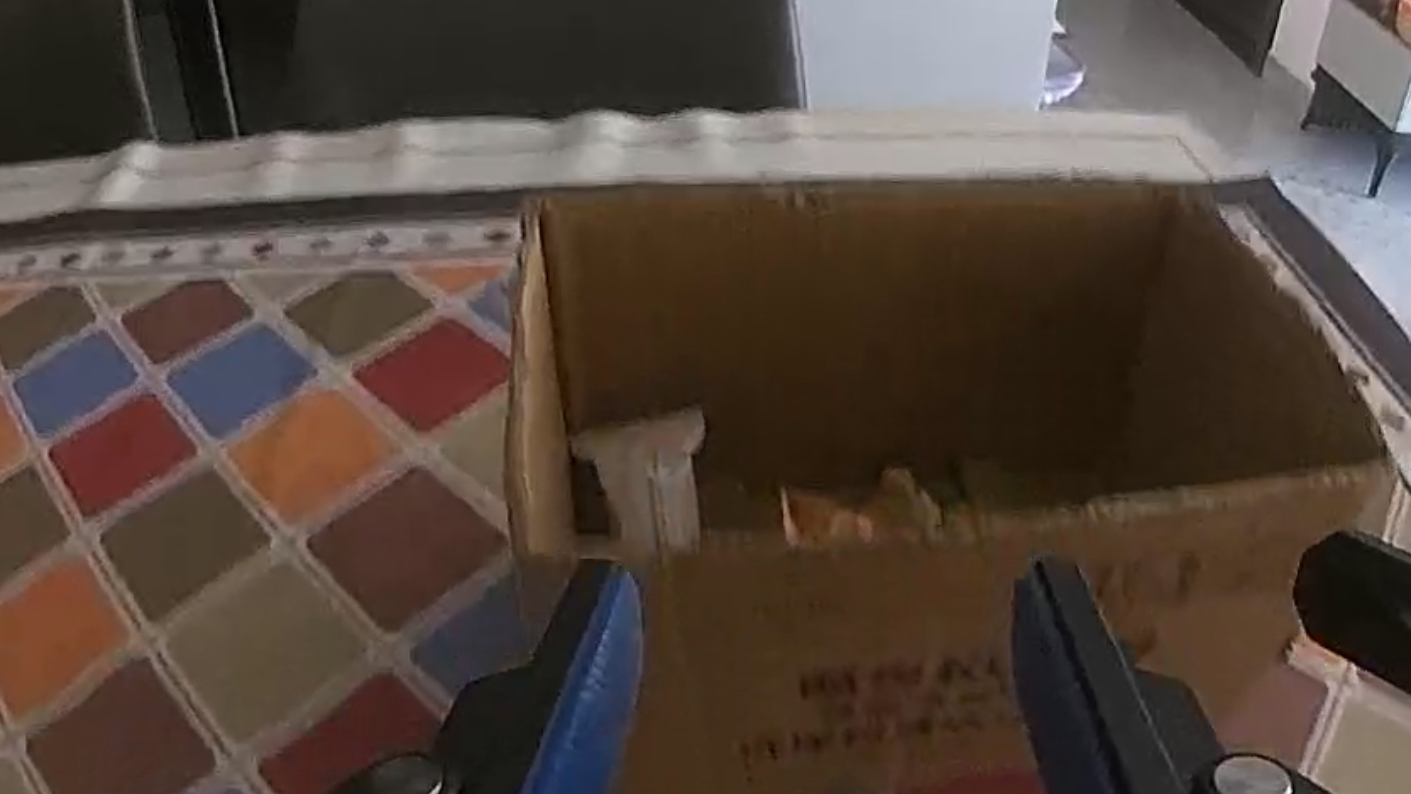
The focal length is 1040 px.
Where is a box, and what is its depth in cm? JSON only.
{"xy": [1076, 342], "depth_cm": 39.5}
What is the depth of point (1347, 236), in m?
2.11
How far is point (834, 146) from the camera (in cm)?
68.9
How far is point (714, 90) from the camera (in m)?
0.72
